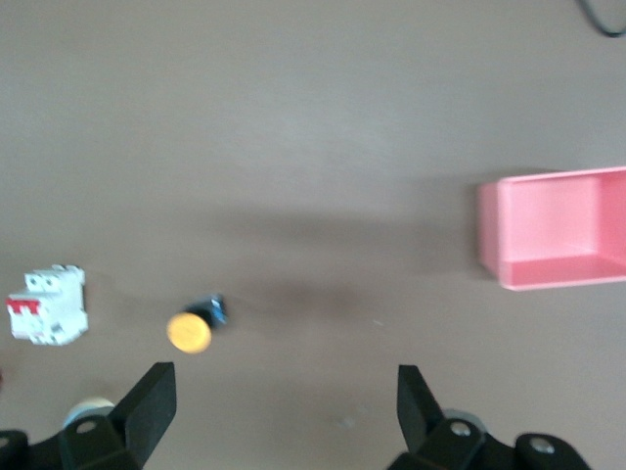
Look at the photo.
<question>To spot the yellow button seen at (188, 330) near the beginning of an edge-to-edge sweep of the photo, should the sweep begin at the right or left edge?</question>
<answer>left</answer>
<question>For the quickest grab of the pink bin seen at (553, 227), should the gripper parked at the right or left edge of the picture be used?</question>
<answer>right</answer>
